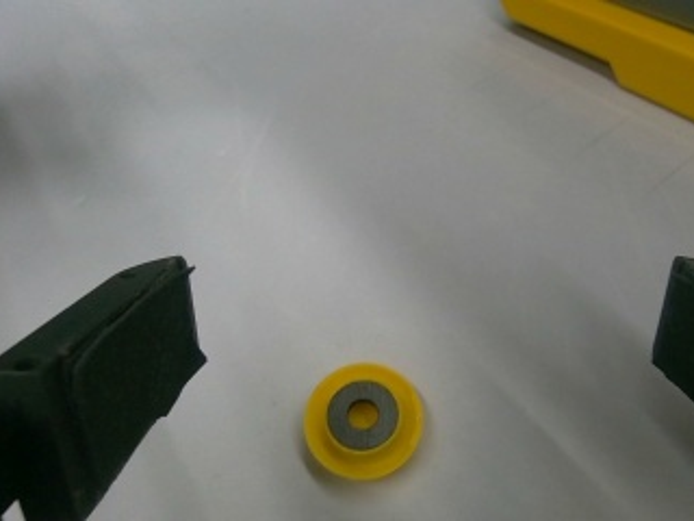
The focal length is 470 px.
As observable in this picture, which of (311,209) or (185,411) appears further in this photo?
(311,209)

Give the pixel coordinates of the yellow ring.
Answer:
(363, 420)

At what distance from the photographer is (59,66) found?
251 millimetres

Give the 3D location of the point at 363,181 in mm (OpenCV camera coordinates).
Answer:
(7, -30, 179)

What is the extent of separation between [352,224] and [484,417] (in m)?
0.078

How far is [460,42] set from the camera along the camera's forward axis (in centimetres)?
23.4

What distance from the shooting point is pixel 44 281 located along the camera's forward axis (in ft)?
0.538

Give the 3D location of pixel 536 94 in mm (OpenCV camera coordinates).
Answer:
(84, -74, 202)

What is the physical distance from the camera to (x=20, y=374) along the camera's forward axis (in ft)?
0.189

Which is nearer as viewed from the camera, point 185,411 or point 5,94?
point 185,411

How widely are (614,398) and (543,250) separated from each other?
51 mm

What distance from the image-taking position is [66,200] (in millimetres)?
188

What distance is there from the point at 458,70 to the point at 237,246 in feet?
0.442

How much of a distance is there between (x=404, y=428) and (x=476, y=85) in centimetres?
16.0

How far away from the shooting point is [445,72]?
21.9 centimetres

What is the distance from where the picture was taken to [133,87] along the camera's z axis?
23.3 centimetres

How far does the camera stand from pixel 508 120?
0.634 ft

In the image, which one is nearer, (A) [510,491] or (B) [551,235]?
(A) [510,491]
